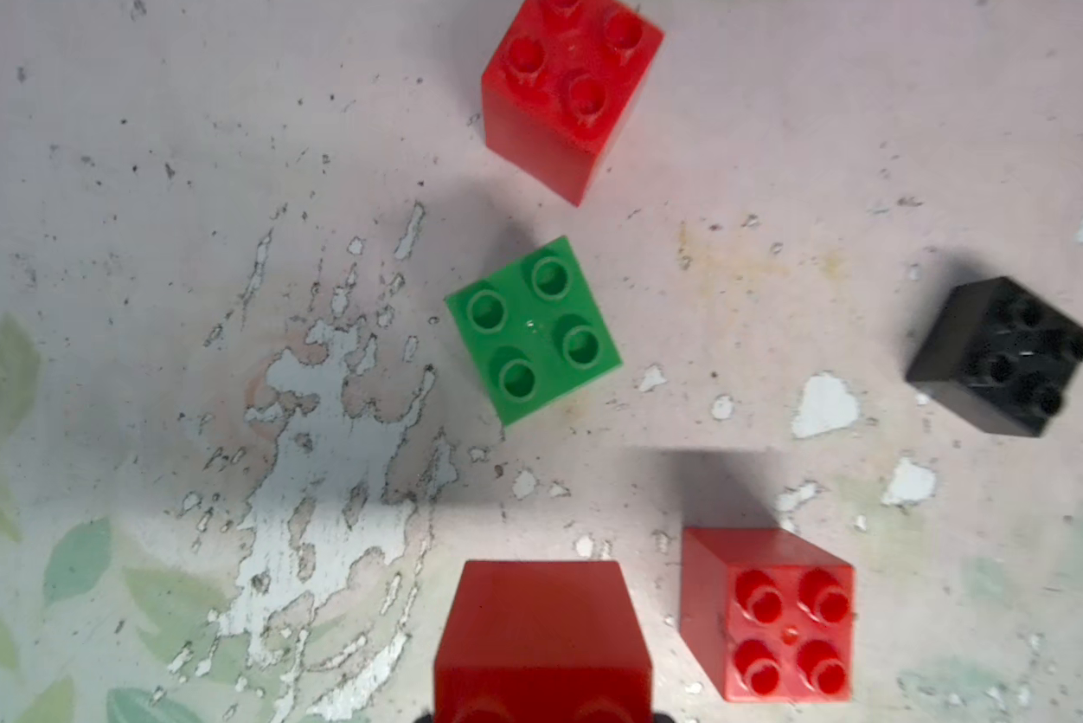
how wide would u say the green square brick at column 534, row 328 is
Maybe 31 mm.
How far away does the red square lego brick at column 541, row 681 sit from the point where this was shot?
It's 83 mm away.
